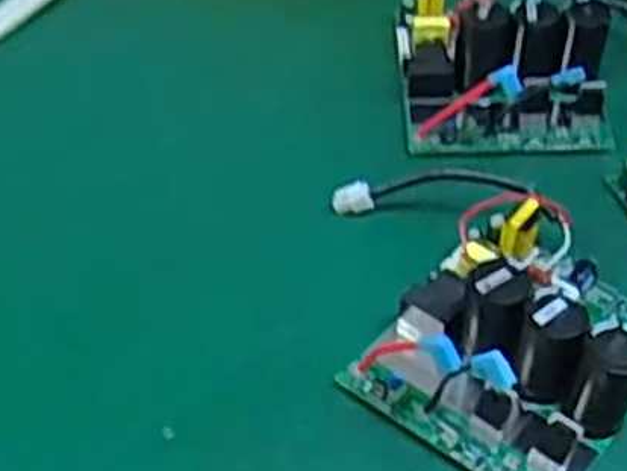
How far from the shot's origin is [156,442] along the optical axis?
0.48 m

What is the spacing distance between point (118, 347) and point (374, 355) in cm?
12.8

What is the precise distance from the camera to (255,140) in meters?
0.64

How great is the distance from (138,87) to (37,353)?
0.23m

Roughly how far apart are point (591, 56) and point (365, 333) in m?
0.24

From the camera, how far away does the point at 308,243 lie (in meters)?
0.56

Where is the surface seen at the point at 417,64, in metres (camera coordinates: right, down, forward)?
(0.065, -0.106, 0.656)

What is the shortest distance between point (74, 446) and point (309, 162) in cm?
22.3

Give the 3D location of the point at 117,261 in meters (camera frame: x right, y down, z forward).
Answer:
(-0.104, 0.014, 0.559)

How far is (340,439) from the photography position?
0.47 metres

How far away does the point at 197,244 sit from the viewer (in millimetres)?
568

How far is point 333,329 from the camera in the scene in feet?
1.71

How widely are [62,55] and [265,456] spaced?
1.119ft

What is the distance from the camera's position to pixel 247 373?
503 mm

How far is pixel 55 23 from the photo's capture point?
71.5 centimetres

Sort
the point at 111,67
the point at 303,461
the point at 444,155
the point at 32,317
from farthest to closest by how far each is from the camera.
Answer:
the point at 111,67, the point at 444,155, the point at 32,317, the point at 303,461

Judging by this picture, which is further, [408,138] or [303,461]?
[408,138]

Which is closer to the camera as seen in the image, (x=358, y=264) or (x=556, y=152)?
(x=358, y=264)

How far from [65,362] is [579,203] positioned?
29.2cm

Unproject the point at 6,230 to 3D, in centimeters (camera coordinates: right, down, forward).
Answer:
(-16.6, -0.2, 57.7)

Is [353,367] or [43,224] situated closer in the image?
[353,367]

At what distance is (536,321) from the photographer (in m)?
0.46

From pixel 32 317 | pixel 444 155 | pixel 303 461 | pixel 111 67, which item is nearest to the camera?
pixel 303 461
